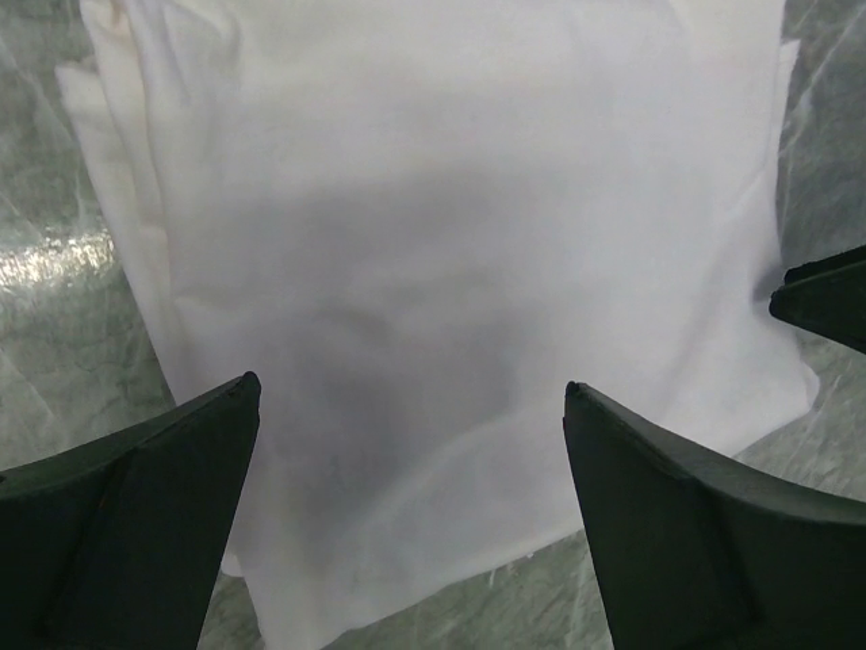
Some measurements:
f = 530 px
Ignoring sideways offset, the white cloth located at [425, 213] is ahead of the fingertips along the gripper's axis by 8.0 centimeters.
